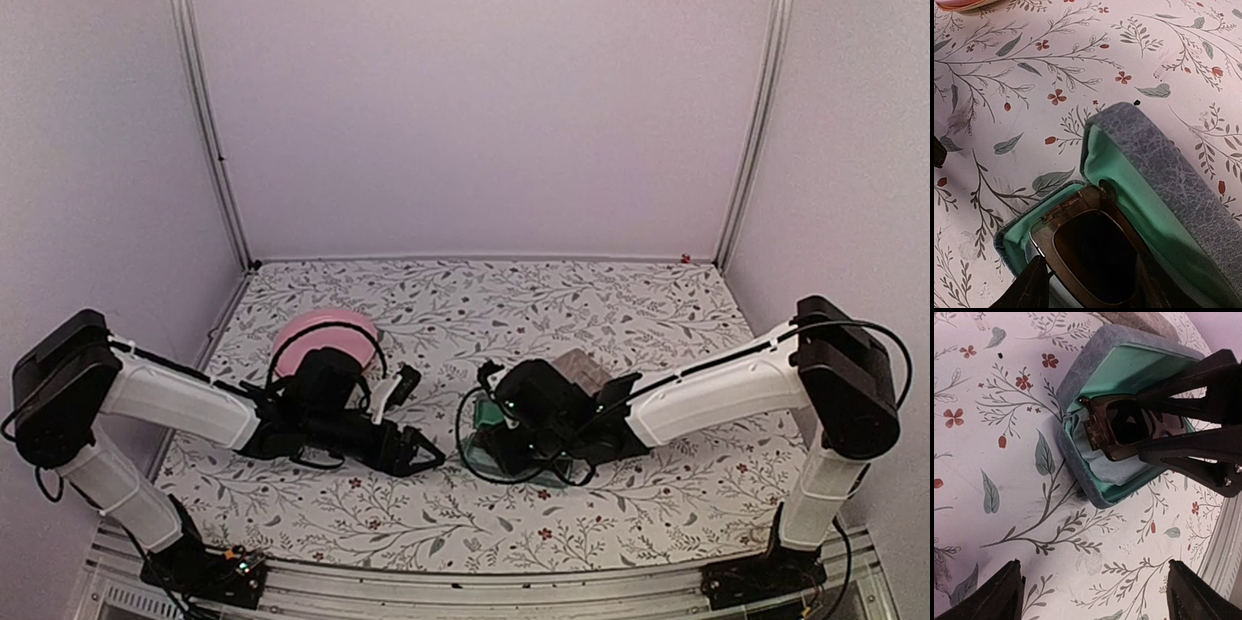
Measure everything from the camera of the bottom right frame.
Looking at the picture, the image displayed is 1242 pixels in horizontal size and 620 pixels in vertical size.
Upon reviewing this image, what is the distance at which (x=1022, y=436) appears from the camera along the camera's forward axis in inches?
5.58

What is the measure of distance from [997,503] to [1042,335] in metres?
0.15

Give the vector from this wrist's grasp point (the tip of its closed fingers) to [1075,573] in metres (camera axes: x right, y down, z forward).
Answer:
(-0.012, 0.024, 0.045)

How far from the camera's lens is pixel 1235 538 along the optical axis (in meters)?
0.30

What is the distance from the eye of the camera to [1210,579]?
0.774 ft

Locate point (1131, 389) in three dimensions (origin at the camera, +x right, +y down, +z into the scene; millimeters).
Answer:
(35, -62, 166)

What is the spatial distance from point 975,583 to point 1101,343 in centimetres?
14.9

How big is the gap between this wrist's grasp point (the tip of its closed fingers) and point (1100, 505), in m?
0.05

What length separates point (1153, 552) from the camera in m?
0.18

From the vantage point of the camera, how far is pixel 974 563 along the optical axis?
106mm

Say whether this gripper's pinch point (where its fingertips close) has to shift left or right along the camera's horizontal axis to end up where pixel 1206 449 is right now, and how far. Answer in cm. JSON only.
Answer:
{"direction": "right", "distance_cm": 6.0}

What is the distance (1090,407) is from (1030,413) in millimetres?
43

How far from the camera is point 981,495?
0.389 feet

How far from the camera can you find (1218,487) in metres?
0.13

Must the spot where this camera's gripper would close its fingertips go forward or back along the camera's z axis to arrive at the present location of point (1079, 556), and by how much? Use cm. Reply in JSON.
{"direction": "forward", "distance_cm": 5.1}

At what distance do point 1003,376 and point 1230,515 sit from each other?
0.37 meters

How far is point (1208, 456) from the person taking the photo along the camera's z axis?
0.10 metres

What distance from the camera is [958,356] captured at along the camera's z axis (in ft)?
0.41

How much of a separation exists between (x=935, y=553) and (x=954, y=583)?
0.066ft

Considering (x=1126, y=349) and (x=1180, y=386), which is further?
(x=1180, y=386)

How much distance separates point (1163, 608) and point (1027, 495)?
0.565ft

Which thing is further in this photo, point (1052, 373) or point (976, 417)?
point (1052, 373)

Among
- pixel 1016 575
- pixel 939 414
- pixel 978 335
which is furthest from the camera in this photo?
pixel 978 335

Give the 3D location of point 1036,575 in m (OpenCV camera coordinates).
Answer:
(-0.033, 0.070, 0.125)

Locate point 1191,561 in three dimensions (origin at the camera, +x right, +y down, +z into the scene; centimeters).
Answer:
(11.9, 11.1, 21.7)

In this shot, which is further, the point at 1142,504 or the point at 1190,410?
the point at 1142,504

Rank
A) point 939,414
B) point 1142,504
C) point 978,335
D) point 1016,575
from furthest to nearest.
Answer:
point 1142,504 > point 978,335 > point 939,414 > point 1016,575
